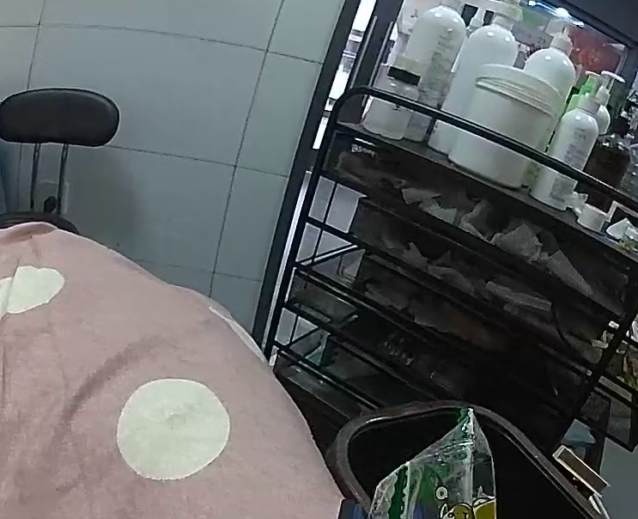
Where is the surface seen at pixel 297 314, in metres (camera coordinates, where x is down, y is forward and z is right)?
(0.085, 0.824, -0.034)

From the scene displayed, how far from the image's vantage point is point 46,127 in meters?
1.087

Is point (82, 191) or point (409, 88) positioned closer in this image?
point (409, 88)

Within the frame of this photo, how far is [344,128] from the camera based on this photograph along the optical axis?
0.715m

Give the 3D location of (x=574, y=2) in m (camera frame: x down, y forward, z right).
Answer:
(-2.380, 3.836, 2.062)

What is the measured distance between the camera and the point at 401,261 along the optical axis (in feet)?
2.341

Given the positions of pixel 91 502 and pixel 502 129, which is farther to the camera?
pixel 502 129

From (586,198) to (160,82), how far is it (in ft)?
3.197

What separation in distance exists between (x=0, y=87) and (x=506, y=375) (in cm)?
134.1

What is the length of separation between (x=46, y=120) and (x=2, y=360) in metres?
0.990

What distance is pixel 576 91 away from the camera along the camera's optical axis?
69.2 cm

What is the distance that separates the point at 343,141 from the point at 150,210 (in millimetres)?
738

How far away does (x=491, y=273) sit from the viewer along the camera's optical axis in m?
0.673

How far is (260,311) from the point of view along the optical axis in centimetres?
141.8

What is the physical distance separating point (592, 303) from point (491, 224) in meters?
0.161

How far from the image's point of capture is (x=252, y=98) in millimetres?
1225

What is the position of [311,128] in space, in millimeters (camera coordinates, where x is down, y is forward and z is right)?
(-320, 1261, -24)

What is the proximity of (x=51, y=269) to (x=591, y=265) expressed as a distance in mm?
585

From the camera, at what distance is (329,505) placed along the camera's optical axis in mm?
259

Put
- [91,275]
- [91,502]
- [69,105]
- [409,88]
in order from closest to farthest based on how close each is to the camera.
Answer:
[91,502] → [91,275] → [409,88] → [69,105]

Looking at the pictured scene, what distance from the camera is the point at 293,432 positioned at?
1.039 ft

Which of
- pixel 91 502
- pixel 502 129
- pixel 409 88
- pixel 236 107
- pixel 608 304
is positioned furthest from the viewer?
pixel 236 107

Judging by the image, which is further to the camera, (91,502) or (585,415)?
(585,415)
